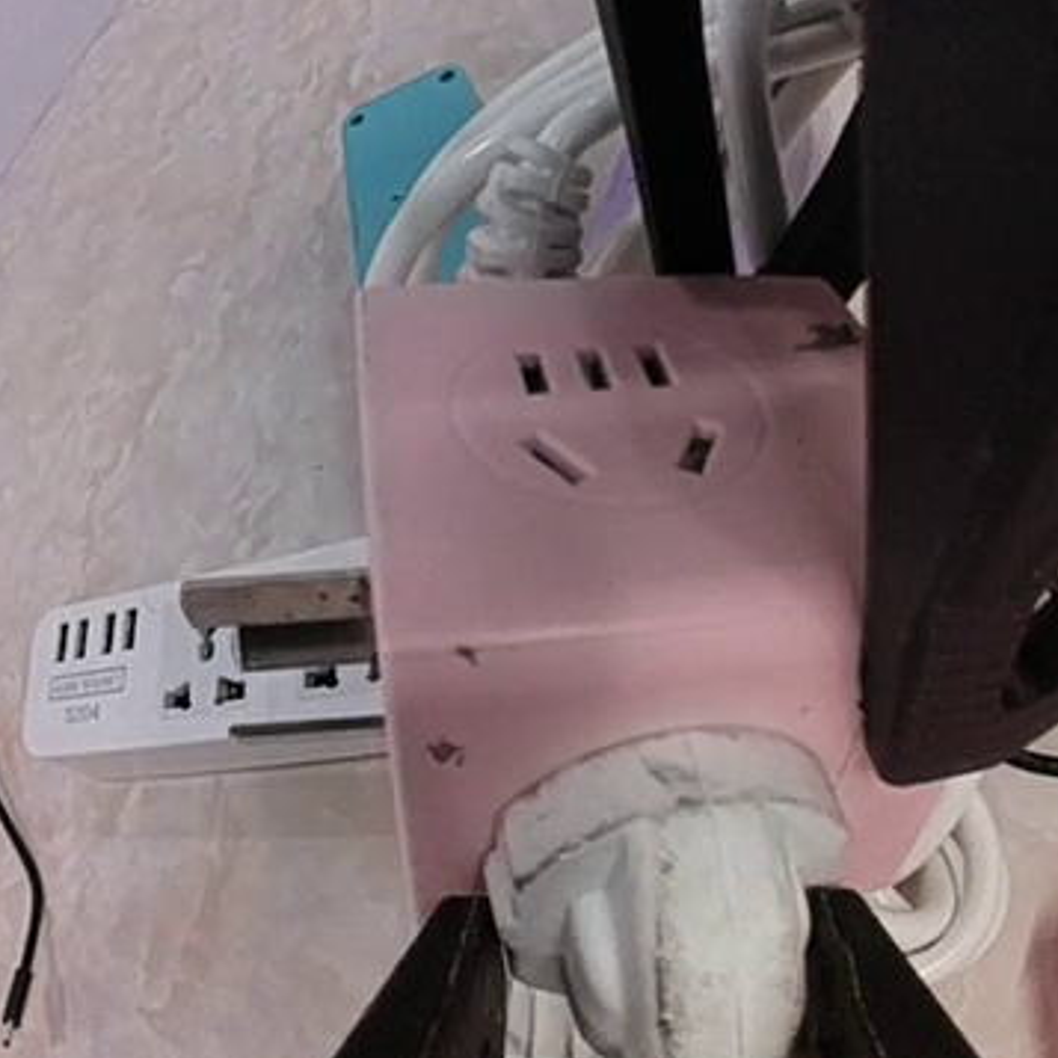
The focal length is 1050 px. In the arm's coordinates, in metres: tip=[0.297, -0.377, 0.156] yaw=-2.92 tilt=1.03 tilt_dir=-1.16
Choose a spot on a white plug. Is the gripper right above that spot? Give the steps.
White plug: at (662, 905)
Going straight down, the gripper lands at: (647, 935)
Gap right in the image ≈ 0.007 m
Gap up in the image ≈ 0.001 m
Image right, in the arm's axes = (cos(yaw), sin(yaw)) = (cos(-2.92), sin(-2.92)) = (-0.976, -0.220)
Image up, in the arm's axes = (-sin(yaw), cos(yaw)) = (0.220, -0.976)
Move = gap right × image right + gap up × image up = 0.007 × (-0.976, -0.220) + 0.001 × (0.220, -0.976) = (-0.007, -0.003) m
Goal = tip + move = (0.297, -0.377) + (-0.007, -0.003) = (0.290, -0.380) m
Length of the move = √((-0.007)² + (-0.003)²) = 0.008 m
Lined up (within 0.02 m)? 0.008 < 0.02, so yes
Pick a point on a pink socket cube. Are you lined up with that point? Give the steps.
Pink socket cube: at (603, 534)
Going straight down, the gripper lands at: (647, 935)
Gap right in the image ≈ 0.006 m (measured in the arm's xy plane; from this camera angle, the point appears left of the landing spot)
Gap up in the image ≈ 0.029 m
Image right, in the arm's axes = (cos(yaw), sin(yaw)) = (cos(-2.92), sin(-2.92)) = (-0.976, -0.220)
Image up, in the arm's axes = (-sin(yaw), cos(yaw)) = (0.220, -0.976)
Move = gap right × image right + gap up × image up = 0.006 × (-0.976, -0.220) + 0.029 × (0.220, -0.976) = (0.001, -0.030) m
Goal = tip + move = (0.297, -0.377) + (0.001, -0.030) = (0.298, -0.407) m
Length of the move = √(0.001² + (-0.030)²) = 0.030 m
Lined up (within 0.02 m)? 0.030 ≥ 0.02, so no
